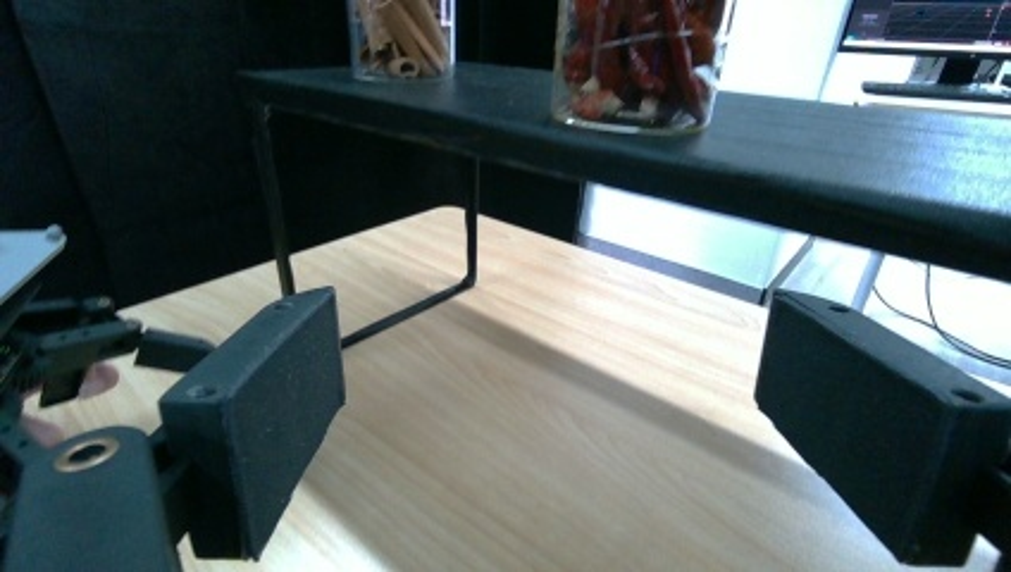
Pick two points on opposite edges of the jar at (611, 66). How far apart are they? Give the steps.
Actual size ≈ 6.1 cm
Endpoints: (554, 66), (718, 66)
Apparent size = 718 − 554 = 164 px
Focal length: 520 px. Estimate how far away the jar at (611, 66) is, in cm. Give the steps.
Depth = focal length × actual size / apparent size = 520 × 6.1 / 164 = 19.3 cm
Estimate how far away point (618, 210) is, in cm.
202.7
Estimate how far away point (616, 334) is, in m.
0.467
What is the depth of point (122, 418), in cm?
35.3
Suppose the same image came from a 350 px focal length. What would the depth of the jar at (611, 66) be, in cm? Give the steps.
Depth = focal length × actual size / apparent size = 350 × 6.1 / 164 = 13.0 cm
